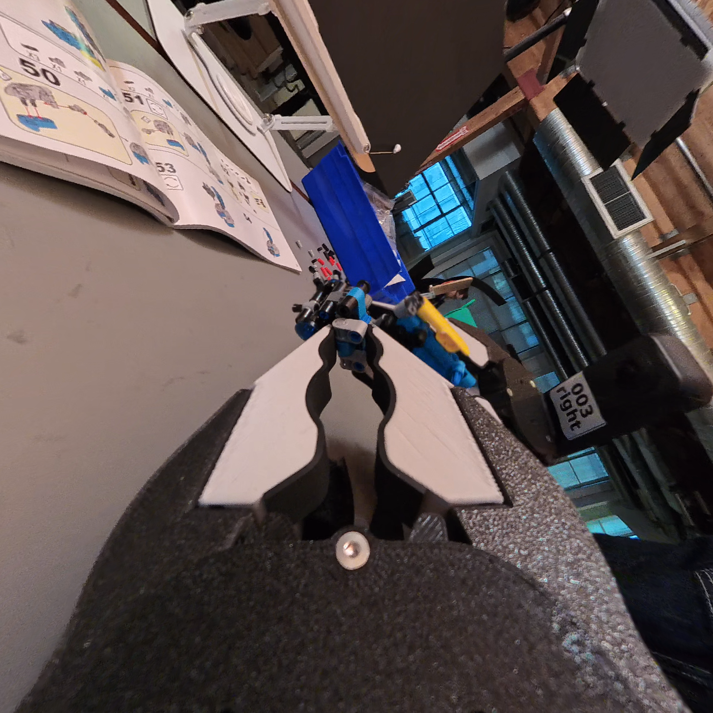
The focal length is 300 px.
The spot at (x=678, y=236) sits 111 in from the camera.
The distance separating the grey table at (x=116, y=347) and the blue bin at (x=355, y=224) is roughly 20 in.
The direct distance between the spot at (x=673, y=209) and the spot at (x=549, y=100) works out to 74 in.
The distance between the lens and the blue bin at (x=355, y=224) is 22 in.
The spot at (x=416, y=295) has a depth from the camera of 6 in.
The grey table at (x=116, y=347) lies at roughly 5 in from the camera.
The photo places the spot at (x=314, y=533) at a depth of 7 in.
